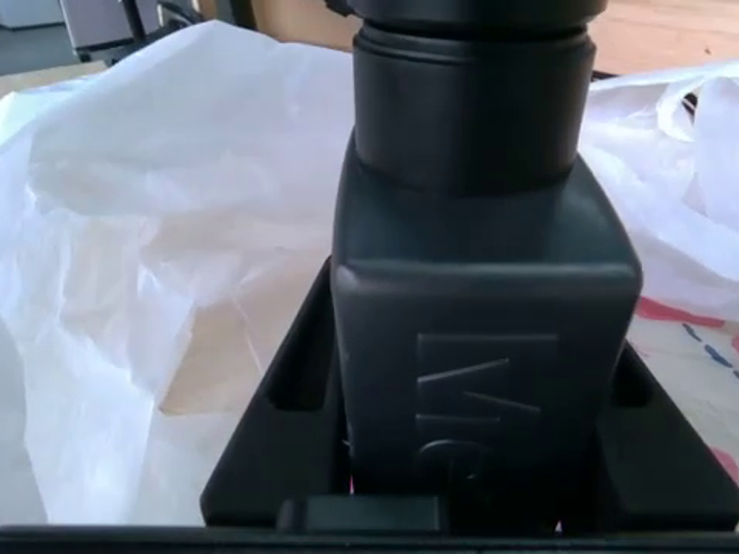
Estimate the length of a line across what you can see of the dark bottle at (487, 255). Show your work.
Real span ≈ 3.5 cm
Edge pixels: (333, 255), (635, 255)
Apparent span = 635 - 333 = 302 px
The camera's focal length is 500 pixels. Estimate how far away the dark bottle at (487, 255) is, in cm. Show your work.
Depth = focal length * real span / apparent span = 500 * 3.5 / 302 = 5.8 cm
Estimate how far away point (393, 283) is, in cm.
5.6
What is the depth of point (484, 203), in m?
0.07
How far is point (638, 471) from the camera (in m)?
0.07
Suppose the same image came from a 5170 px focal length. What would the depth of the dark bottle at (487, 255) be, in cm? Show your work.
Depth = focal length * real span / apparent span = 5170 * 3.5 / 302 = 59.9 cm
